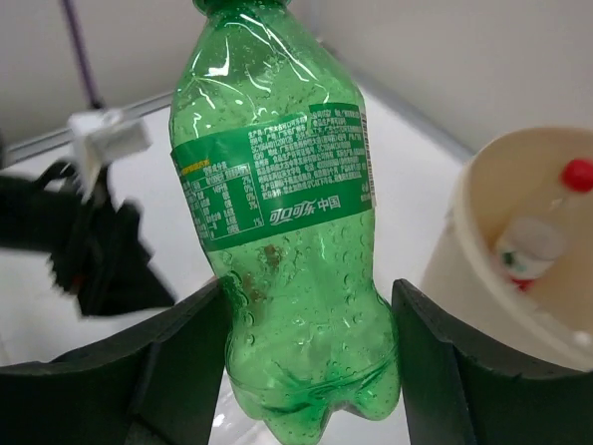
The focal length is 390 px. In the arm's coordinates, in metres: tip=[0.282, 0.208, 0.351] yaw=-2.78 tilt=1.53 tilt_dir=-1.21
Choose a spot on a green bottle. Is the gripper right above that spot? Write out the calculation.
Green bottle: at (269, 139)
Where the gripper would land: (312, 286)
Offset right in the image ≈ -0.014 m
Offset up in the image ≈ 0.010 m
Image right, in the arm's axes = (cos(yaw), sin(yaw)) = (cos(-2.78), sin(-2.78)) = (-0.935, -0.354)
Image up, in the arm's axes = (-sin(yaw), cos(yaw)) = (0.354, -0.935)
Move = offset right × image right + offset up × image up = -0.014 × (-0.935, -0.354) + 0.010 × (0.354, -0.935) = (0.017, -0.004) m
Target = tip + move = (0.282, 0.208) + (0.017, -0.004) = (0.299, 0.204) m
Length of the move = √(0.017² + (-0.004)²) = 0.017 m
Lined up (within 0.02 m)? 0.017 < 0.02, so yes
